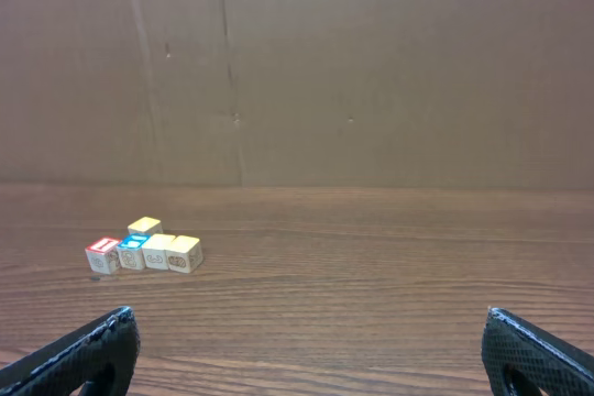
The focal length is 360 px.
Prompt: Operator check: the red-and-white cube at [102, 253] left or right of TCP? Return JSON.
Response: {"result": "left"}

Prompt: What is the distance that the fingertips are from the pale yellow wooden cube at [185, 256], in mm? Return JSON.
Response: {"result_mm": 347}

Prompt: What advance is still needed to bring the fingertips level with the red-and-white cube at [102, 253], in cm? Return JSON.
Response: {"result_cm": 27.3}

